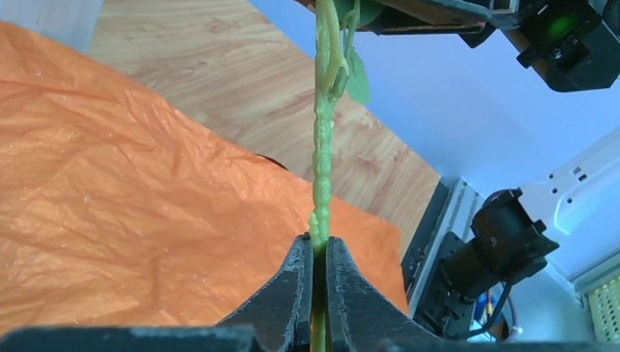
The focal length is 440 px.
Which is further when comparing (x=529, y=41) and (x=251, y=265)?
(x=251, y=265)

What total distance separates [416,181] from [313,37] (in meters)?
0.343

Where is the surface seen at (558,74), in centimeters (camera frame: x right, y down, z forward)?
(15.5, -6.3, 27.2)

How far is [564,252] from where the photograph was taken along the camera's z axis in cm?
80.0

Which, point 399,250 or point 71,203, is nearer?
point 71,203

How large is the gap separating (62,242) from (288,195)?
23.4 centimetres

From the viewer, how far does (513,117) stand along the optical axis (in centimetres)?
76.2

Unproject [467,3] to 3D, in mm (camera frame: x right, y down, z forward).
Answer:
(53, -58, 149)

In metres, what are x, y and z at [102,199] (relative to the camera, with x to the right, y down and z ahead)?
(-0.165, 0.019, 0.358)

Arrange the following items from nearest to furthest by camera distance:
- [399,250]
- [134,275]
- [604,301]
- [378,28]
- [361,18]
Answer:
[361,18] → [378,28] → [134,275] → [399,250] → [604,301]

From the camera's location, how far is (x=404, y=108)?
0.828 metres

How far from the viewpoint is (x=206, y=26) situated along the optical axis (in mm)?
677

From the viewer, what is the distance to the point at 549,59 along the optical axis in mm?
264

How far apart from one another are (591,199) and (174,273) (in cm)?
42.0

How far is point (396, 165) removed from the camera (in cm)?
72.4

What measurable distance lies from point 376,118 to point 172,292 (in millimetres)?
552

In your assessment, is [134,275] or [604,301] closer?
[134,275]

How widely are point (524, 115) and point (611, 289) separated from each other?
345mm

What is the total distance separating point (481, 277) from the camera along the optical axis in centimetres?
53.4

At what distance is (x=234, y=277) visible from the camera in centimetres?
39.1

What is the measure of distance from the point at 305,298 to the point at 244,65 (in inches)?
23.94

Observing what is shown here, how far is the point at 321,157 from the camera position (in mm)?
137

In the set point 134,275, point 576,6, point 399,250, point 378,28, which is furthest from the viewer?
point 399,250
